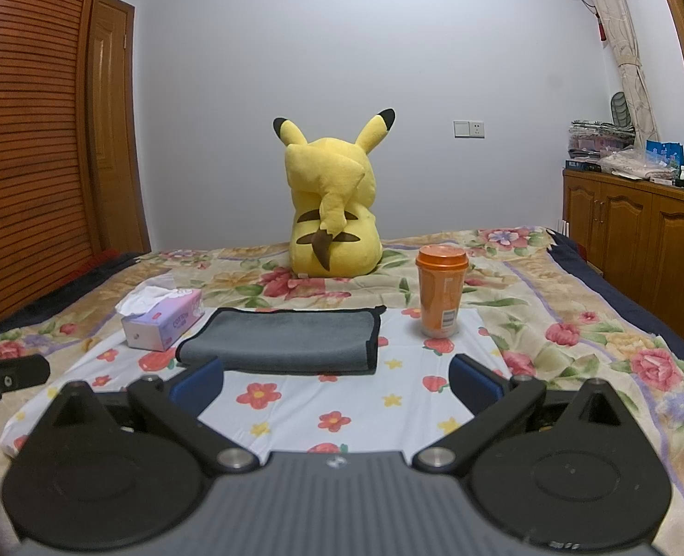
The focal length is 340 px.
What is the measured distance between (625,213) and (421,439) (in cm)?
143.3

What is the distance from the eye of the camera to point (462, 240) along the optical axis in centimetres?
102.7

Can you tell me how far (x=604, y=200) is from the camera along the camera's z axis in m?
1.228

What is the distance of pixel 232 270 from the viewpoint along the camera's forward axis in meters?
0.989

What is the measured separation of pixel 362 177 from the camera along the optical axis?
785 mm

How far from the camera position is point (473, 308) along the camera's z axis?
60.6 centimetres

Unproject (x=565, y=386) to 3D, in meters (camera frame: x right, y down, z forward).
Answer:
(0.299, 0.145, 0.370)

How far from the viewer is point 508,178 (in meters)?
1.656

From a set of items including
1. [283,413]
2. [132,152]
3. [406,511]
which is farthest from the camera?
[132,152]

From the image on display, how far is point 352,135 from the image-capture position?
1668mm

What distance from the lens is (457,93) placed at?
1.536 meters

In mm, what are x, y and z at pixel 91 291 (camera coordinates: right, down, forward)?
(-668, 37, 738)

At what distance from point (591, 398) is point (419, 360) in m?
0.402

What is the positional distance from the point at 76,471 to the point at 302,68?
1905mm

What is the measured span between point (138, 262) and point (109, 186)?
96.1 centimetres

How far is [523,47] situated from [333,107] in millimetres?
1153

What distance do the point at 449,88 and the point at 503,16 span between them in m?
0.613

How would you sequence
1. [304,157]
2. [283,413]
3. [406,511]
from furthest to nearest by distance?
[304,157], [283,413], [406,511]

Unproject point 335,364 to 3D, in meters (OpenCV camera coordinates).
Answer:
(-0.008, 0.114, 0.440)

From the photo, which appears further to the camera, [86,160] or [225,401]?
[86,160]

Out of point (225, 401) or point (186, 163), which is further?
point (186, 163)

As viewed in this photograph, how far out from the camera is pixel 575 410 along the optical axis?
63mm

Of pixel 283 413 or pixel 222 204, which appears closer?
pixel 283 413
